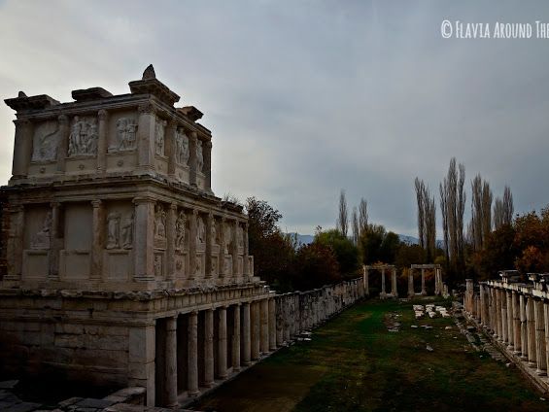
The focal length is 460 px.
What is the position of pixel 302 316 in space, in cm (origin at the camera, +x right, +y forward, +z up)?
(159, 2591, -623)

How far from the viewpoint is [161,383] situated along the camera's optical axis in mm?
12600

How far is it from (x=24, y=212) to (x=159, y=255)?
13.1 ft

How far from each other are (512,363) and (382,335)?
7941 mm

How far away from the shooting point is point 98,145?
40.0ft

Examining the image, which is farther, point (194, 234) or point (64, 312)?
point (194, 234)

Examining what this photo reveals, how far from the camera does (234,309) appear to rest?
54.9 feet

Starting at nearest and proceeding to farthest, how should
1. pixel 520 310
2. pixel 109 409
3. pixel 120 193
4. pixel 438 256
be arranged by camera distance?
pixel 109 409, pixel 120 193, pixel 520 310, pixel 438 256

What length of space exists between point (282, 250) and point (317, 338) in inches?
519

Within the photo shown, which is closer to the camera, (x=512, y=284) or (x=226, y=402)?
(x=226, y=402)

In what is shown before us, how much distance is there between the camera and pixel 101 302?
1120 centimetres

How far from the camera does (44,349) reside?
11.8 metres

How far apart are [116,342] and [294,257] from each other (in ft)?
97.4

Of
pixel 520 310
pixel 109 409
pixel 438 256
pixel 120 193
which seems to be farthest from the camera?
pixel 438 256

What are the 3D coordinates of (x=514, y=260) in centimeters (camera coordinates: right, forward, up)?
(1810, 3445, -414)

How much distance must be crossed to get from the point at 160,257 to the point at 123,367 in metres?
2.80

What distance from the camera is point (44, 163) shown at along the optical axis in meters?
12.8

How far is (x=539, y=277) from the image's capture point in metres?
14.5

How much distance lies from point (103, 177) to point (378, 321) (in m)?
23.3

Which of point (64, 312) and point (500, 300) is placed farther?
point (500, 300)

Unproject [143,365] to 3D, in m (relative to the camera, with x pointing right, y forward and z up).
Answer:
(-3.03, 10.64, -3.69)

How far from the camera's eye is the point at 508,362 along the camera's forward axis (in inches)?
683

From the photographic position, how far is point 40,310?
11.8m
